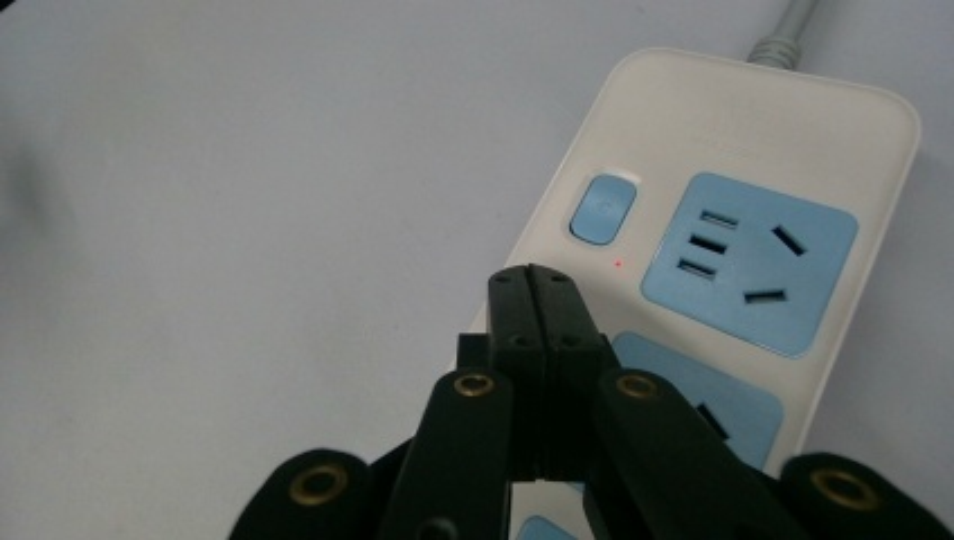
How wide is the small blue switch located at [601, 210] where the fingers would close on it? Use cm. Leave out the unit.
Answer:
1
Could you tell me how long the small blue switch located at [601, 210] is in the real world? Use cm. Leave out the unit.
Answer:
2
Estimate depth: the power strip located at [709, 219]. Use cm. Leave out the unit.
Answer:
11
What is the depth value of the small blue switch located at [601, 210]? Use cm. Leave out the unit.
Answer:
12
